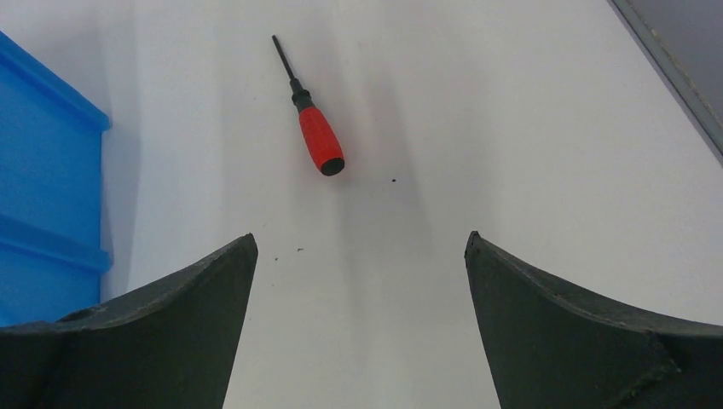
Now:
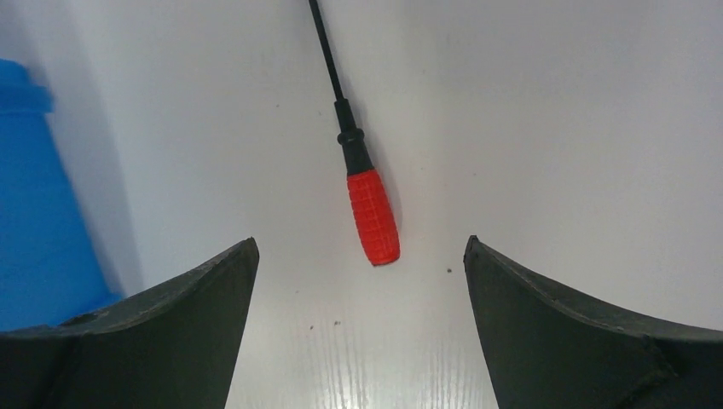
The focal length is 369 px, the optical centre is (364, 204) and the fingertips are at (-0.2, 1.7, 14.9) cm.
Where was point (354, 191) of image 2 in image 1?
[304, 121]
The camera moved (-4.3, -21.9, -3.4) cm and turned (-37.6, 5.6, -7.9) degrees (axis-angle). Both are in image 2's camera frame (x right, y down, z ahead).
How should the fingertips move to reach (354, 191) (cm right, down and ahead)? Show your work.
Match in image 1: (304, 121)
Lens distortion: small
Corrected for the turn = (304, 121) rotated by (37.6, -5.6, 7.9) degrees = (264, -267)
Shift in y = -267 - 191 = -458 px
Pixels from centre = -267 - 204 = -471 px
Depth = (focal length * move down - pixels from centre * move ahead) / shift = (369 * (-21.9) - (-471) * (-3.4)) / (-458) = (-8081.1 - 1601.4) / (-458) = -9682.5 / (-458) = 21.1 cm
Right of the camera = (x - centre x) * depth / focal length = (354 - 364) * 21.1 / 369 = -0.6 cm
Down from the camera = (y - centre y) * depth / focal length = (191 - 204) * 21.1 / 369 = -0.7 cm
Offset = (right, down, depth) - fingertips = (-0.6, -0.7, 21.1) - (-0.2, 1.7, 14.9) = (-0.4, -2.4, 6.2) cm
Between the fingers? no
